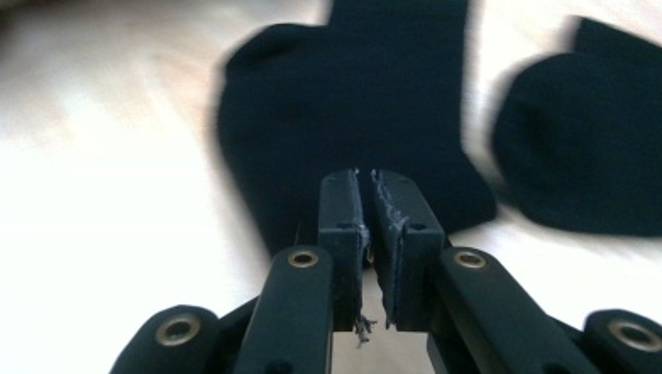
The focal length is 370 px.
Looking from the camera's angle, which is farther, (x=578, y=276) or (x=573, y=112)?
(x=573, y=112)

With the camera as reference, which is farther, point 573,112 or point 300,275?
point 573,112

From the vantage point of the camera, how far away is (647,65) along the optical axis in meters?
0.180

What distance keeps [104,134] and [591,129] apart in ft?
0.692

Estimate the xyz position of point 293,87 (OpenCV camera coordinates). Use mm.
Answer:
(-17, -46, 168)

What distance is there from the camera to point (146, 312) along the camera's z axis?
0.125 metres

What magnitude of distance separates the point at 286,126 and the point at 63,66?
0.114m

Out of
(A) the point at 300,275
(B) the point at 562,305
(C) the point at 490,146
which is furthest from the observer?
(C) the point at 490,146

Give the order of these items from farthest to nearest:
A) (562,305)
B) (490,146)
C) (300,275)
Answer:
(490,146), (562,305), (300,275)

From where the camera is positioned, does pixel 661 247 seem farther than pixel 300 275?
Yes

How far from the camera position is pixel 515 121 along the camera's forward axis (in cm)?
16.4

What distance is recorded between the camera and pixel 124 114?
0.531ft

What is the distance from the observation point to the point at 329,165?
0.148m

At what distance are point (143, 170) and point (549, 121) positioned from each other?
175mm

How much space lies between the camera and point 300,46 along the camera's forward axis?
0.180 metres

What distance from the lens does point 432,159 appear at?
15.1 centimetres

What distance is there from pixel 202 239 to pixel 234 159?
35 millimetres

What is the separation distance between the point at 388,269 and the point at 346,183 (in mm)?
25

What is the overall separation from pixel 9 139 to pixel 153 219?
0.078 m

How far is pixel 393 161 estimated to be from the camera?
0.150m

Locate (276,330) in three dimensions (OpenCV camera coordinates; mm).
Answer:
(-8, 21, 54)

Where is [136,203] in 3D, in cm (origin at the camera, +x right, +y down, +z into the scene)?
(-7.6, 0.7, 14.3)

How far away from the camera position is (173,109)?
0.538 feet
